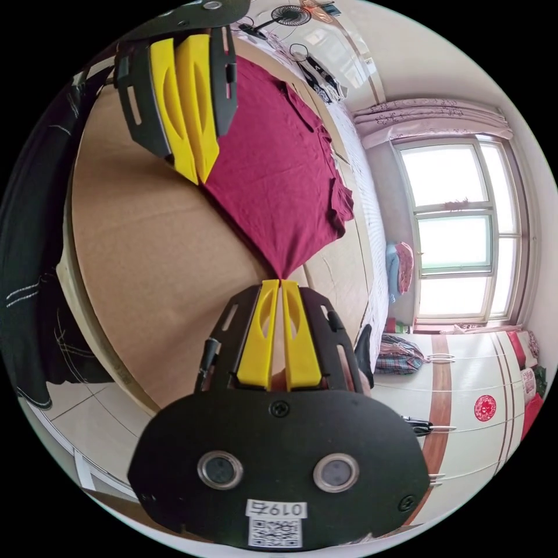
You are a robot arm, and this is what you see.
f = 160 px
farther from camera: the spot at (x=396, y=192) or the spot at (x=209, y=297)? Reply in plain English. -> The spot at (x=396, y=192), by depth.
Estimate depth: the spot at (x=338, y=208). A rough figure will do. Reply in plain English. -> Depth: 59 cm.
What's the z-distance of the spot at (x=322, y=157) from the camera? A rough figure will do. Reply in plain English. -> About 54 cm.
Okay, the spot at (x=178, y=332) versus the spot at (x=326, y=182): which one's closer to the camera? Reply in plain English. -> The closer one is the spot at (x=178, y=332).
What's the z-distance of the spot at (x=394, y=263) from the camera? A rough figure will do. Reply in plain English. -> 222 cm or so.
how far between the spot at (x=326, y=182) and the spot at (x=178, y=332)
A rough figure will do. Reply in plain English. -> That's roughly 64 cm.
